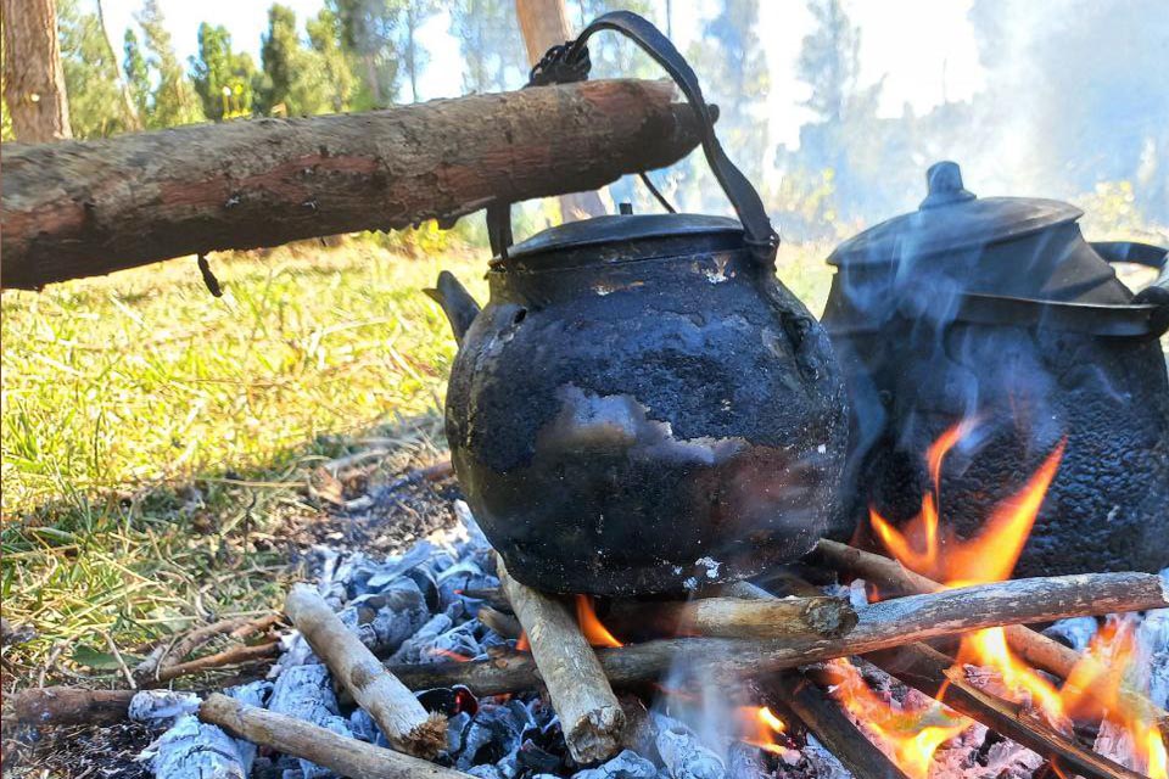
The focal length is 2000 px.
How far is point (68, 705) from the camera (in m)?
0.992
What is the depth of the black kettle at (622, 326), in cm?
90.6
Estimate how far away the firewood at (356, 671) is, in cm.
94.2
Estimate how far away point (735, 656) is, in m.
0.914
